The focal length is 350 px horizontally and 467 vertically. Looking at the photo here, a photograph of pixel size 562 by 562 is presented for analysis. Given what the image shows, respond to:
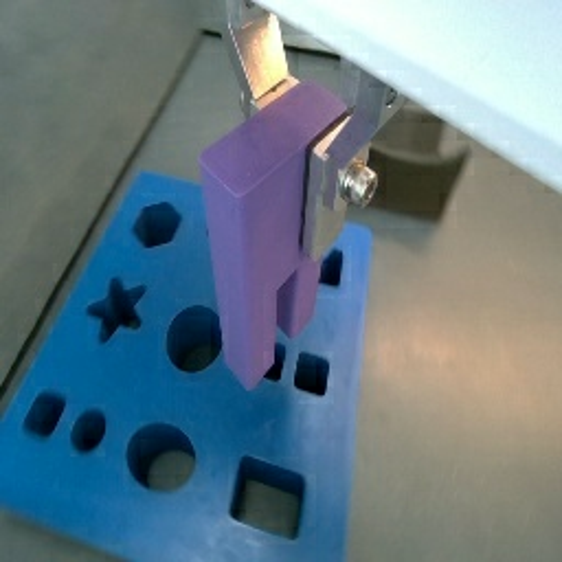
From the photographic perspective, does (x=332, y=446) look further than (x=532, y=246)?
No

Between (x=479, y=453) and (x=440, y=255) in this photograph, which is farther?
(x=440, y=255)

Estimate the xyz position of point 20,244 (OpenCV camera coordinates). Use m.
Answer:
(-0.225, -0.026, 0.301)

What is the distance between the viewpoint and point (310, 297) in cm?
19.7

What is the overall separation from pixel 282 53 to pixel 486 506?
279 mm

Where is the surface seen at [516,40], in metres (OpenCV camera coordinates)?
(0.043, -0.033, 0.061)

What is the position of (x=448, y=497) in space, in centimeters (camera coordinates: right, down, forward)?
(13.3, 12.3, 26.0)

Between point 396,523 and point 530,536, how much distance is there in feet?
0.319

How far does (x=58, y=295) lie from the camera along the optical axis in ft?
1.092

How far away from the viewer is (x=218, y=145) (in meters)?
0.119

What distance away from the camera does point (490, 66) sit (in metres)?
0.062

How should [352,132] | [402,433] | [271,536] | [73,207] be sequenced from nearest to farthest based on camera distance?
[352,132], [271,536], [402,433], [73,207]

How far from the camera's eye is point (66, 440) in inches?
8.77

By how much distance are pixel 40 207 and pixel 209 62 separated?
310 mm

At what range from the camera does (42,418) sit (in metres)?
0.241

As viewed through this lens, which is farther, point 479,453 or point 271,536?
point 479,453

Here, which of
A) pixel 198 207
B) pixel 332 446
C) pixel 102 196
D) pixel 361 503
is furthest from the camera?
pixel 102 196

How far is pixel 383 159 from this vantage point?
351 millimetres

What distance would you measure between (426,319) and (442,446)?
3.56 inches

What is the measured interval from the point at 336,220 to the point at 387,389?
0.617 ft

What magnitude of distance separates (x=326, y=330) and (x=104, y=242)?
0.197m

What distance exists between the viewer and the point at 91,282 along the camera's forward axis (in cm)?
27.8

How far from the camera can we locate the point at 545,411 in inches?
11.45
